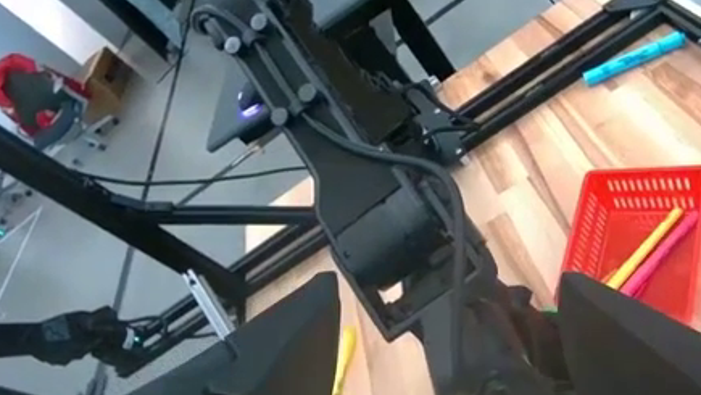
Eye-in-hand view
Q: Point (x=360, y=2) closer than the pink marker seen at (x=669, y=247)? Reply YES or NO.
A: NO
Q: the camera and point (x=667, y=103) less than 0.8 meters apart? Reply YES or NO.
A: YES
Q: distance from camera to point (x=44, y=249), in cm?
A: 446.6 centimeters
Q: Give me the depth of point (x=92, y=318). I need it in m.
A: 0.871 meters
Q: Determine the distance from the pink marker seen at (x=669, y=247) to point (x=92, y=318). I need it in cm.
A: 83.2 centimeters
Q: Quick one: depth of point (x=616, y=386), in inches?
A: 3.0 inches
